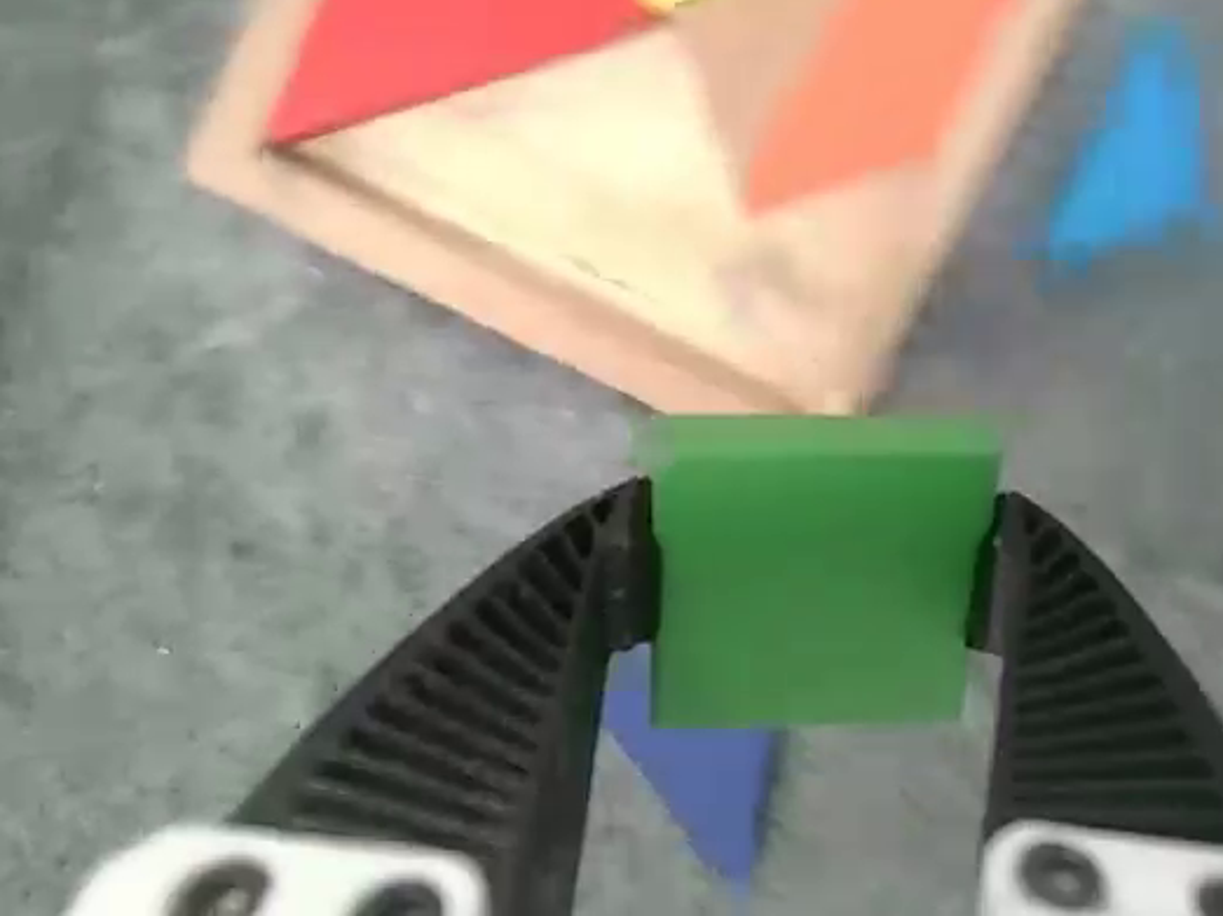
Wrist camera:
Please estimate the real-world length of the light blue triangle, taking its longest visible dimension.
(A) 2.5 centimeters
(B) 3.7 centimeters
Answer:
(B) 3.7 centimeters
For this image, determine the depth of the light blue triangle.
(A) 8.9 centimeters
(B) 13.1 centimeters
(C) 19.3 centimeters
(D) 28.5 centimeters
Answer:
(C) 19.3 centimeters
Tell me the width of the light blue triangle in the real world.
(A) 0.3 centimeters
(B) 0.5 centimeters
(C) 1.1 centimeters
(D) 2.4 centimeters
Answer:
(D) 2.4 centimeters
